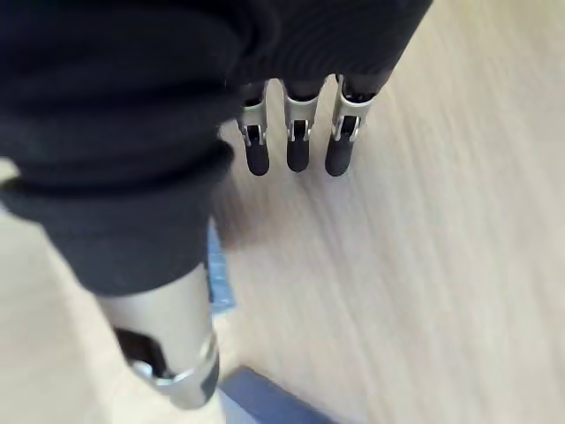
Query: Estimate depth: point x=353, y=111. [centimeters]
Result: 10.4 cm
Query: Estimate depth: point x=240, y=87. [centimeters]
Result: 6.5 cm
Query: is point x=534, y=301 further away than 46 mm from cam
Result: yes
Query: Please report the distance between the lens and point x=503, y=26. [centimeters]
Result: 8.0 cm
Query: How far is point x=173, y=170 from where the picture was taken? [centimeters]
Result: 5.4 cm
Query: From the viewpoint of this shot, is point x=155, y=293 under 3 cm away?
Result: no
